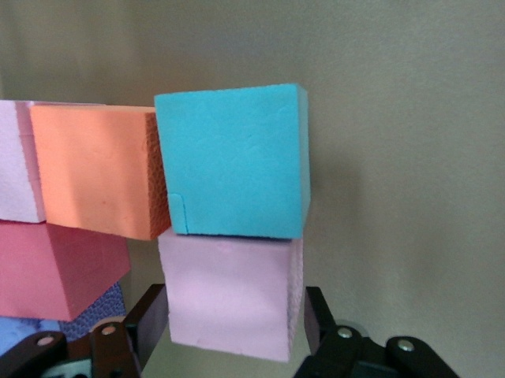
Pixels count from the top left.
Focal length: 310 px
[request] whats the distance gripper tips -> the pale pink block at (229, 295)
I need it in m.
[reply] around 0.030m
